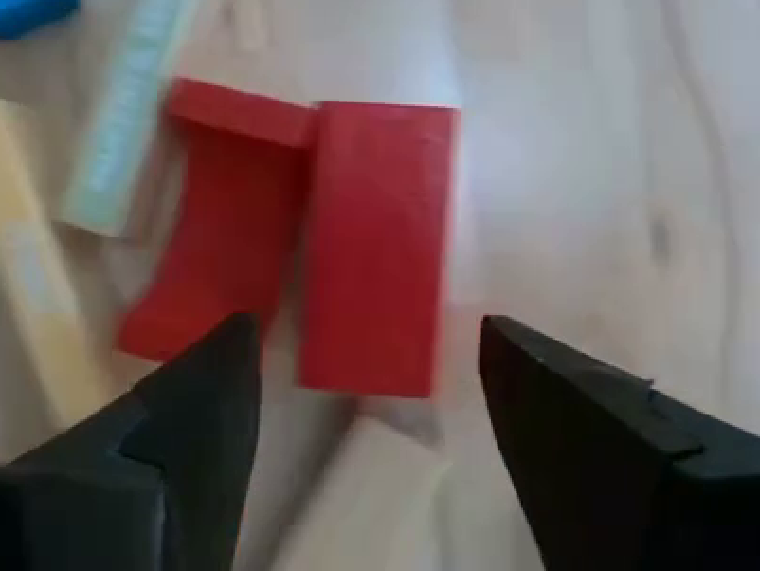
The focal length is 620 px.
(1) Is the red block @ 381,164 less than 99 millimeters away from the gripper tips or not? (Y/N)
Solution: Y.
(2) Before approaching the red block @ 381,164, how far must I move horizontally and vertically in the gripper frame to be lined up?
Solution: Right: 3 millimeters, then up: 23 millimeters.
